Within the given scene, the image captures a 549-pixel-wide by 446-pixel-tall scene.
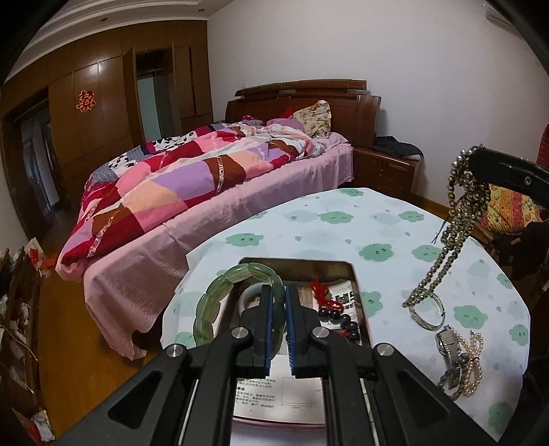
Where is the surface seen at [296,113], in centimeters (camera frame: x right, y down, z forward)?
(18.1, -114.8, 173.2)

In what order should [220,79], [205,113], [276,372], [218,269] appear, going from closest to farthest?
[276,372], [218,269], [220,79], [205,113]

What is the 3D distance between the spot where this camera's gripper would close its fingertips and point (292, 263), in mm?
145

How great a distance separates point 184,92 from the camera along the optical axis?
2474 millimetres

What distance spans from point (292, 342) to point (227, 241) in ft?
1.029

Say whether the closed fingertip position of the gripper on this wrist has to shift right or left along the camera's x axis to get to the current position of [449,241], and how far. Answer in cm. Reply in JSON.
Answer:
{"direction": "right", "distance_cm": 11.3}

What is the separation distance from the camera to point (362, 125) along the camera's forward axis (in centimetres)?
149.6

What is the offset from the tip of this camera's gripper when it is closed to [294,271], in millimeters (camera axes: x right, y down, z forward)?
(24, 12, 151)

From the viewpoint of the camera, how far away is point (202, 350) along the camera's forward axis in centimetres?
7.0

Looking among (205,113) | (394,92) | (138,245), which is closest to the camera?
(138,245)

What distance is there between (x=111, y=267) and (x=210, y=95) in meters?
3.459

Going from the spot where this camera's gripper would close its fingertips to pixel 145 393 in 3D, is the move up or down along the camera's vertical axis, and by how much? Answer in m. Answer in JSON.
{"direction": "down", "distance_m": 0.017}

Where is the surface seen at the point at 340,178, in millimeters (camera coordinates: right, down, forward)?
(481, -441, 1517)

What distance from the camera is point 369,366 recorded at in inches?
2.44

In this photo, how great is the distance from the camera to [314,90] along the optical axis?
169.6cm

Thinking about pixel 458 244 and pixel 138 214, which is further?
pixel 138 214

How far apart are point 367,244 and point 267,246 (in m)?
0.178

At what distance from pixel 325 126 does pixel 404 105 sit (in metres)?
0.773

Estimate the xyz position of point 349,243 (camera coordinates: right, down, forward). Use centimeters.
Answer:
(12.8, 1.2, 36.0)

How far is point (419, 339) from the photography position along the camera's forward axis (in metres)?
0.198

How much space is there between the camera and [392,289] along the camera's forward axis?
0.886ft

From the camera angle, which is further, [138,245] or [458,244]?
[138,245]

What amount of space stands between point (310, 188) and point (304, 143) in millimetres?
331

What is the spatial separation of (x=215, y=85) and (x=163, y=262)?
3.323 meters

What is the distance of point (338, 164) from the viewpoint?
4.721 feet

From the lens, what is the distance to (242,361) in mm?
69
